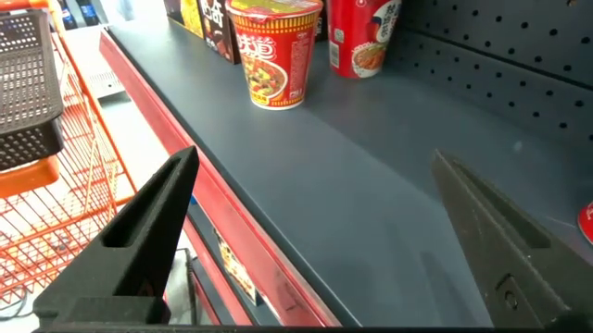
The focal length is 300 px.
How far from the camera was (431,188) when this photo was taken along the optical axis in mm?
281

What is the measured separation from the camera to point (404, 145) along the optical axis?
32.0 centimetres

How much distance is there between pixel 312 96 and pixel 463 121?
7.11 inches

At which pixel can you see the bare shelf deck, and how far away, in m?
(390,241), 0.245 m

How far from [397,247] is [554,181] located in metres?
0.18

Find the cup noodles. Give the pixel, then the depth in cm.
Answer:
[273, 55], 31.5 cm

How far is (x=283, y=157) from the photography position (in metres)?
0.31

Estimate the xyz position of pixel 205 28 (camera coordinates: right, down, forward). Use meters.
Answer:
(-0.141, -0.217, 0.466)

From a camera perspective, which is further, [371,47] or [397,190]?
[371,47]

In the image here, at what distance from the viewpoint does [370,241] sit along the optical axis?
0.803 feet

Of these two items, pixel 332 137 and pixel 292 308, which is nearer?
pixel 292 308

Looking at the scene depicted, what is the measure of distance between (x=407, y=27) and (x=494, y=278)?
0.40 m

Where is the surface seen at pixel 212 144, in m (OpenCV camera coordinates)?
(-0.090, -0.024, 0.326)

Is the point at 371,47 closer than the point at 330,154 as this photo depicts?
No

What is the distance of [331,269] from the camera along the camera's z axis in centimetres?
22.8

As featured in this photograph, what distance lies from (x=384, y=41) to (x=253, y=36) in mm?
192

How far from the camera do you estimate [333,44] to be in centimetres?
40.5

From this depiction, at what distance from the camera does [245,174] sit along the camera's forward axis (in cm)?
29.6

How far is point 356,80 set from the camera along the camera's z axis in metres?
0.41
